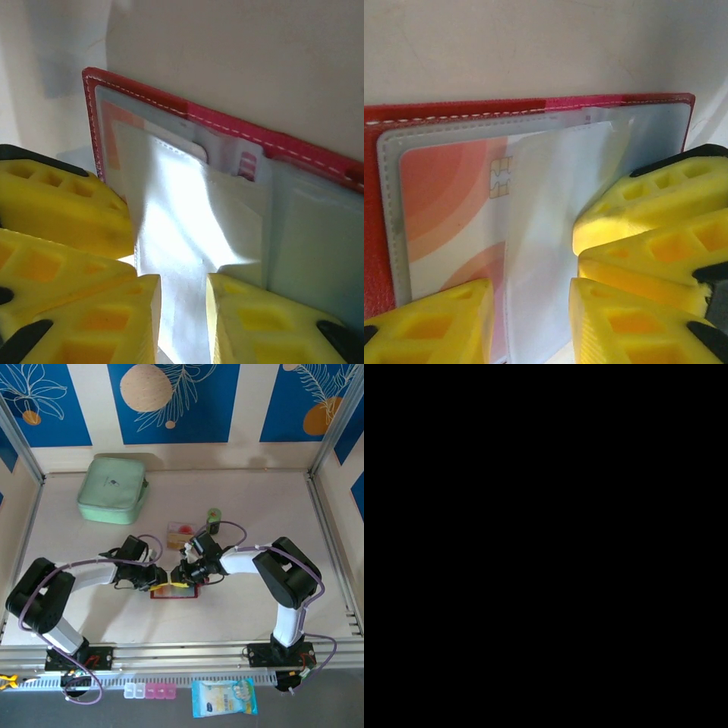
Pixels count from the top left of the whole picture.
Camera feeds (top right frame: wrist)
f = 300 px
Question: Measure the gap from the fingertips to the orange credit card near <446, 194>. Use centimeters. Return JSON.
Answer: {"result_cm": 4.3}

